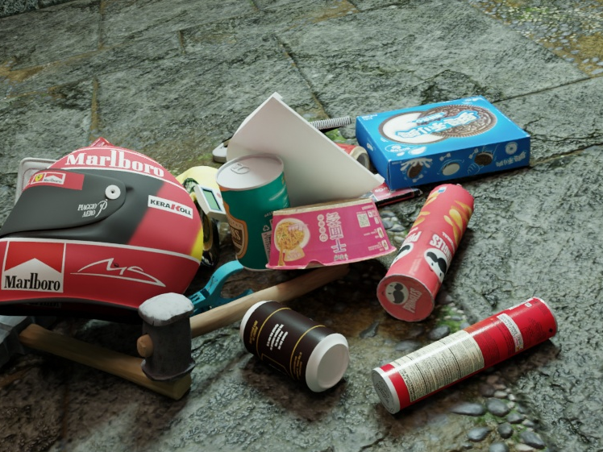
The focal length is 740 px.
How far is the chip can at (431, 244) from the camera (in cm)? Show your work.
Edge pixels: (452, 184), (396, 318)
Real size across the view ≈ 19.7 cm
Size in the image = √((452 − 396)² + (318 − 184)²) = 145 px
Distance from the camera = focal length × real size ÷ size in the image = 740 × 19.7 ÷ 145 = 100.5 cm
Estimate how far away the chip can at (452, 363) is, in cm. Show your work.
Edge pixels: (377, 394), (550, 310)
Real size across the view ≈ 21.6 cm
Size in the image = √((550 − 377)² + (394 − 310)²) = 192 px
Distance from the camera = focal length × real size ÷ size in the image = 740 × 21.6 ÷ 192 = 83.3 cm
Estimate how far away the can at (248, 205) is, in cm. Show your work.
Edge pixels: (238, 158), (266, 268)
Real size across the view ≈ 16.8 cm
Size in the image = √((266 − 238)² + (268 − 158)²) = 114 px
Distance from the camera = focal length × real size ÷ size in the image = 740 × 16.8 ÷ 114 = 109.1 cm
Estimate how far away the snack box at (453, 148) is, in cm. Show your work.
Edge pixels: (370, 161), (528, 133)
Real size across the view ≈ 26.9 cm
Size in the image = √((528 − 370)² + (161 − 133)²) = 160 px
Distance from the camera = focal length × real size ÷ size in the image = 740 × 26.9 ÷ 160 = 124.4 cm
